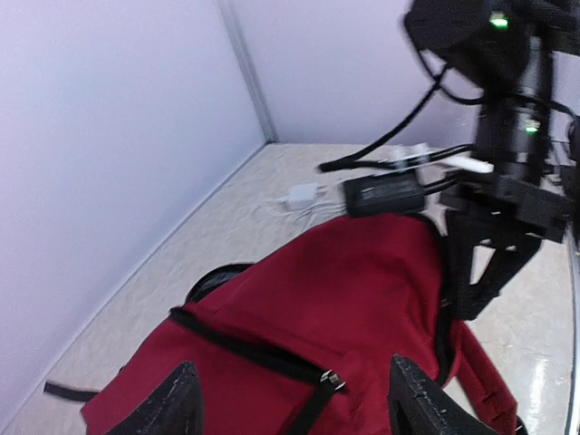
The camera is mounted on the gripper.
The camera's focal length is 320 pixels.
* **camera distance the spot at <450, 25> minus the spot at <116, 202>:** -41.9 centimetres
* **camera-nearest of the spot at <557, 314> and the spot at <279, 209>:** The spot at <557, 314>
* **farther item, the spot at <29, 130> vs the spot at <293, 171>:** The spot at <293, 171>
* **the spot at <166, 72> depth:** 60.8 centimetres
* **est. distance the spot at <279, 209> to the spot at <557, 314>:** 49.3 centimetres
